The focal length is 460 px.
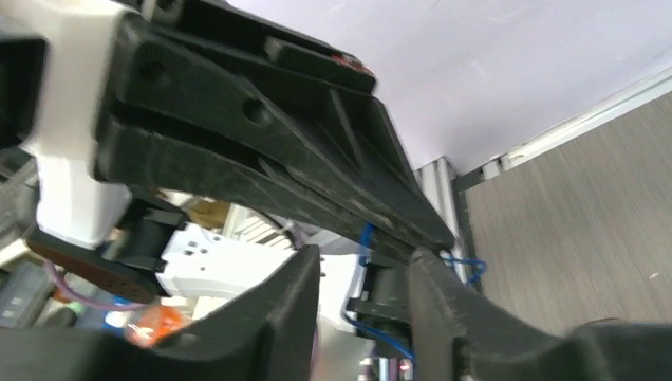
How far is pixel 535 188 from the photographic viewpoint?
0.554 m

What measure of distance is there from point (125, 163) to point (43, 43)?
1.70 inches

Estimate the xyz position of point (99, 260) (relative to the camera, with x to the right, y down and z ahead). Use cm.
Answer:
(-21.5, 6.5, 43.3)

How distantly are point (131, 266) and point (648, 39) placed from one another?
2.175 ft

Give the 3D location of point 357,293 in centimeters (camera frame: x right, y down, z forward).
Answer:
(2.1, 9.5, 42.1)

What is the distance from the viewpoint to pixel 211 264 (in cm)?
44.4

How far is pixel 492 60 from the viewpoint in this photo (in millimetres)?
600

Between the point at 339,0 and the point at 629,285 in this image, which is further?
the point at 339,0

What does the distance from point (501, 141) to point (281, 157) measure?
23.68 inches

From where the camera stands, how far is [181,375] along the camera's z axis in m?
0.048

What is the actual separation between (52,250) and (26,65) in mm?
326

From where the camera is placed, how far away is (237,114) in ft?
0.506

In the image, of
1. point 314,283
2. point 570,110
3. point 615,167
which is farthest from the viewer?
point 570,110

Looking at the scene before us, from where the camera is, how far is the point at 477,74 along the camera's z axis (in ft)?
2.022

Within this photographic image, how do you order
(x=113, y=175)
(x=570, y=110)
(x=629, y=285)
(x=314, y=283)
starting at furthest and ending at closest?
(x=570, y=110) → (x=629, y=285) → (x=113, y=175) → (x=314, y=283)

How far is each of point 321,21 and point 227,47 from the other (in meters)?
0.447

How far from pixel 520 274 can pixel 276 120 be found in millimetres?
427

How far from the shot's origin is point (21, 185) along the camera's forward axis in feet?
1.905

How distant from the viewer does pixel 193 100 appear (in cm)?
15.2

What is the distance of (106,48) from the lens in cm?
15.5

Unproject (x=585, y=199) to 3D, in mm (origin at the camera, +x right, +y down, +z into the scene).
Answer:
(284, 10, 496)

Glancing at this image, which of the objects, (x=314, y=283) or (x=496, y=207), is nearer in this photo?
(x=314, y=283)

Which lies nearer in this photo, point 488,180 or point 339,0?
point 339,0
